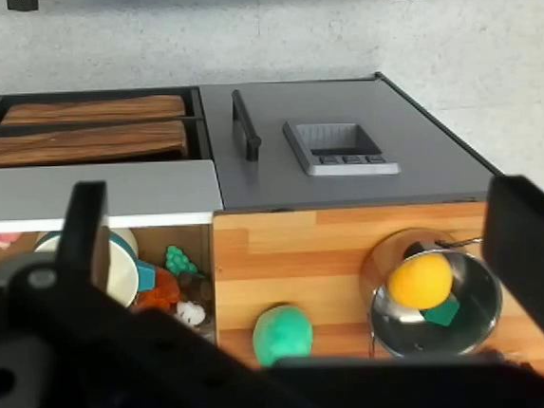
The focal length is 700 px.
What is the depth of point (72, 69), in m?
1.268
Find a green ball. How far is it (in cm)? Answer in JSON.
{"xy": [282, 338], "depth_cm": 72.3}
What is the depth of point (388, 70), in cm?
128.2
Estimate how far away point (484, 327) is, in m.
0.722
